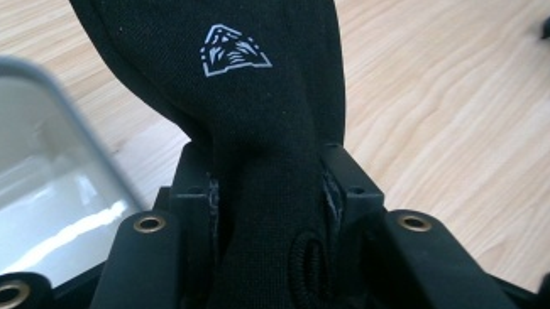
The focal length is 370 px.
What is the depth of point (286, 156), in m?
0.089
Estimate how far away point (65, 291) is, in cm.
6.7
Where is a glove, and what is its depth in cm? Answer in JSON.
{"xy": [264, 122], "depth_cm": 9.1}
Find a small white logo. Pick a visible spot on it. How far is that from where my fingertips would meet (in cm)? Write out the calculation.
Where the fingertips would meet: pixel (266, 178), depth ~ 11.2 cm
Small white logo: pixel (234, 51), depth ~ 9.7 cm
Ahead = object depth - fingertip depth = 9.7 - 11.2 = -1.5 cm
Right of the fingertips ~ -1.0 cm
Down from the fingertips ~ -3.4 cm
Distance = sqrt(ahead**2 + right**2 + down**2) = sqrt((-1.5)**2 + (-1.0)**2 + (-3.4)**2) = 3.8 cm
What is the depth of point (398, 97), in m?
0.324
